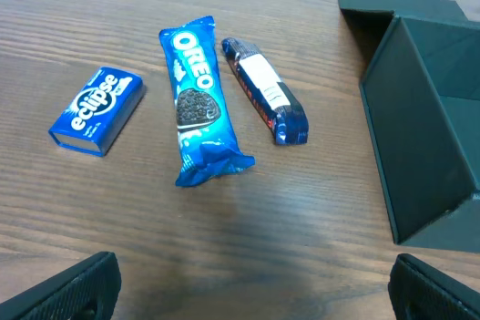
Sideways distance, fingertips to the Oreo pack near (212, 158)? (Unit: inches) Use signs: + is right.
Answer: -1.1
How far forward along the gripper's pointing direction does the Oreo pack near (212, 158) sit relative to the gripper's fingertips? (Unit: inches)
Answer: 4.5
